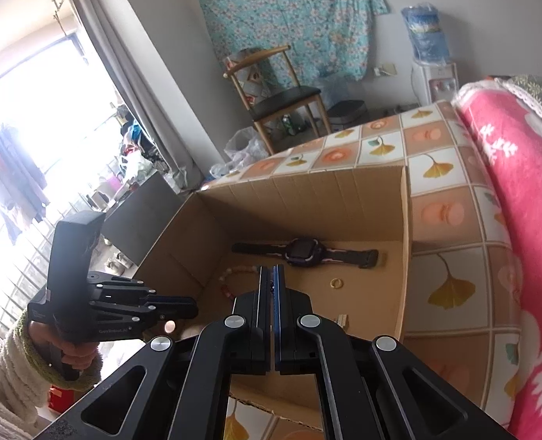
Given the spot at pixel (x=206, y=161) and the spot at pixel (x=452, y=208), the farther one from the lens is the spot at pixel (x=206, y=161).
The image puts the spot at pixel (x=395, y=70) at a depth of 128 centimeters.
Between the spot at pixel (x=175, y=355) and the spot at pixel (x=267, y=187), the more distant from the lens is the spot at pixel (x=267, y=187).
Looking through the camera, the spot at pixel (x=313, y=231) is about 32 centimeters away.
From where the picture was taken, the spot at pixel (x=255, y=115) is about 122 centimeters away.
